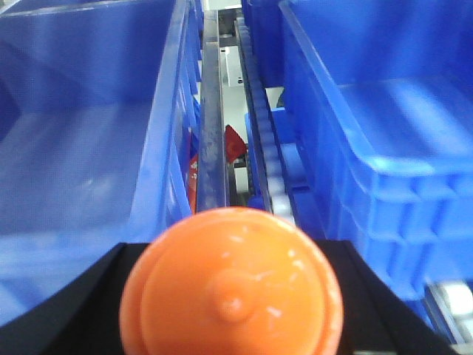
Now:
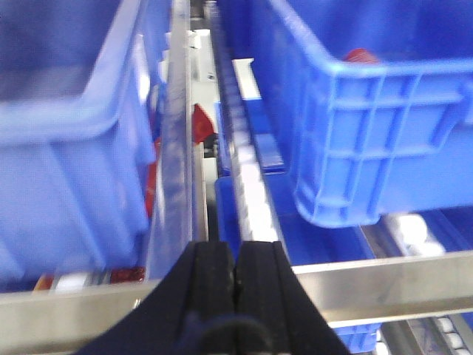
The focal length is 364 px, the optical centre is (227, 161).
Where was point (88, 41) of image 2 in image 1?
[123, 80]
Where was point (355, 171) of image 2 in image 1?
[399, 252]
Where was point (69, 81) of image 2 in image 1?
[106, 122]
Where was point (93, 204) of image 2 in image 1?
hidden
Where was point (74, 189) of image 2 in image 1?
hidden
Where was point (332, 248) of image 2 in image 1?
hidden
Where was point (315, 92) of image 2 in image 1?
[356, 177]
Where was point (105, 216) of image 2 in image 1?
hidden
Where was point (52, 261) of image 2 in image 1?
hidden
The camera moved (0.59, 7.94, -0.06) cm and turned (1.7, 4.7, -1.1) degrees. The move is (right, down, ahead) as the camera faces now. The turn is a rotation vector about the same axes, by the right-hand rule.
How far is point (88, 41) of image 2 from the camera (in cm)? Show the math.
Same point in image 1: (123, 80)
Lens distortion: small
With the camera's turn undone = (123, 80) rotated by (-1.7, -4.7, 1.1) degrees = (92, 87)
Parallax in y = 87 - 41 = 46 px
Pixels from centre = 87 - 161 = -74 px
Depth = (focal length * move down - pixels from centre * move ahead) / parallax = (364 * 7.94 - (-74) * (-0.06)) / 46 = (2890.16 - 4.44) / 46 = 2885.72 / 46 = 62.7 cm
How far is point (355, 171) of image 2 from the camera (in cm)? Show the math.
Same point in image 1: (399, 252)
Lens distortion: small
With the camera's turn undone = (399, 252) rotated by (-1.7, -4.7, 1.1) degrees = (363, 263)
Parallax in y = 263 - 171 = 92 px
Pixels from centre = 263 - 161 = 102 px
Depth = (focal length * move down - pixels from centre * move ahead) / parallax = (364 * 7.94 - 102 * (-0.06)) / 92 = (2890.16 - (-6.12)) / 92 = 2896.28 / 92 = 31.5 cm
